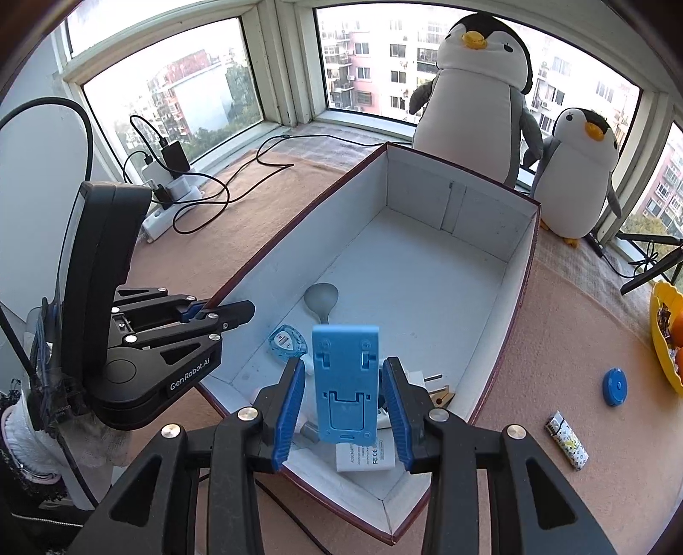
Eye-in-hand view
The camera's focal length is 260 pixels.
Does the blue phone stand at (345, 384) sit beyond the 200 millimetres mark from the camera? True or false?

false

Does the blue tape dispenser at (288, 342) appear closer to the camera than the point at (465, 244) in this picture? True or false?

true

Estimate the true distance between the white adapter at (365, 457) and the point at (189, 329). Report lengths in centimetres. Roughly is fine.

15 centimetres

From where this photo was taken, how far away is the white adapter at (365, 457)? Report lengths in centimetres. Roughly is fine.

17 centimetres

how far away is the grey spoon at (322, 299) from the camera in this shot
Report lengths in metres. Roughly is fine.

0.28 metres

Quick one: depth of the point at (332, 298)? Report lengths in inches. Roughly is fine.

11 inches

